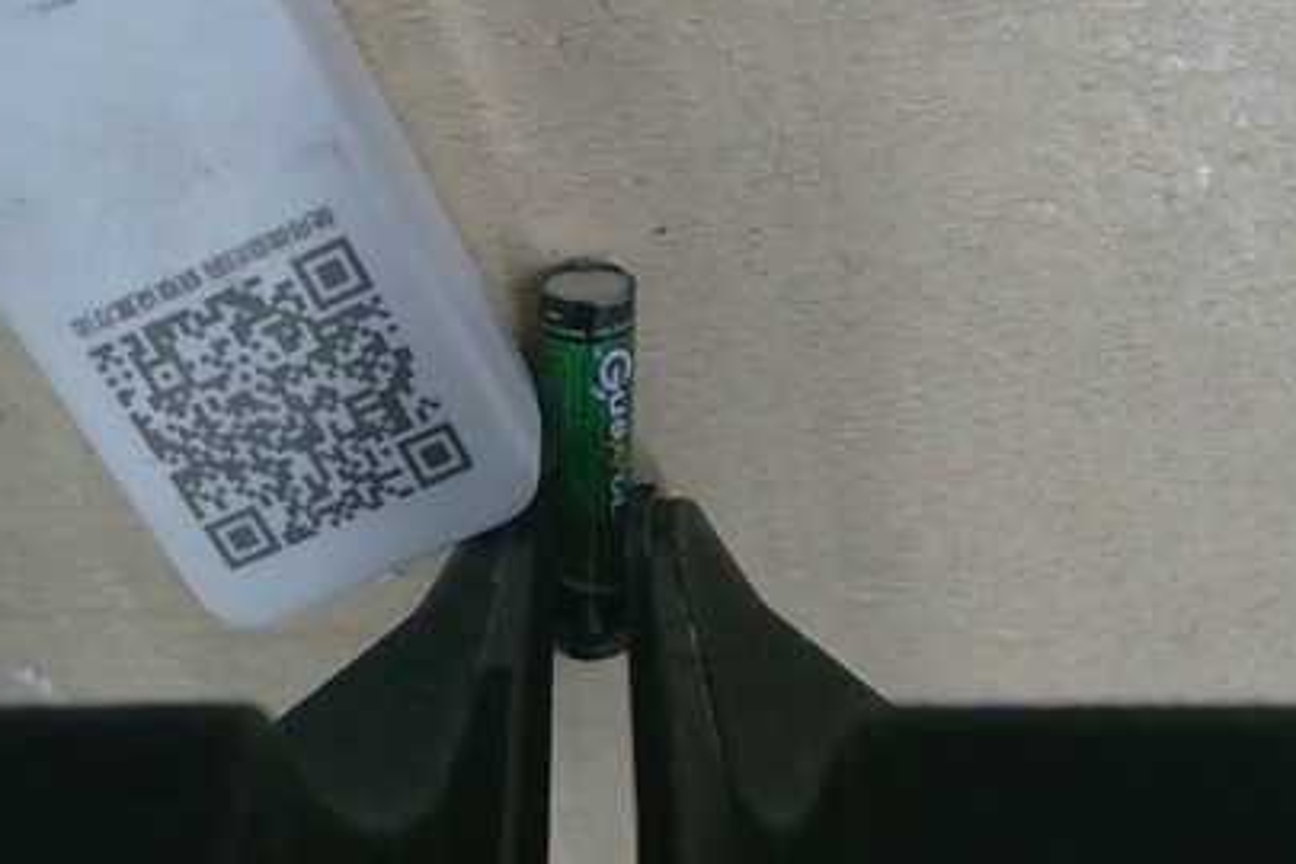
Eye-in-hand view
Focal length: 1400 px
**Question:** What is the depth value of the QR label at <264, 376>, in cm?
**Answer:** 12.2 centimetres

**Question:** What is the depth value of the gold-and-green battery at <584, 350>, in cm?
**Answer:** 13.4 centimetres

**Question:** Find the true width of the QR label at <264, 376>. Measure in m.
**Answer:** 0.024 metres

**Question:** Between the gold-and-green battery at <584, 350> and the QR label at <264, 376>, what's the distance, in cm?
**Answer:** 3.0 centimetres

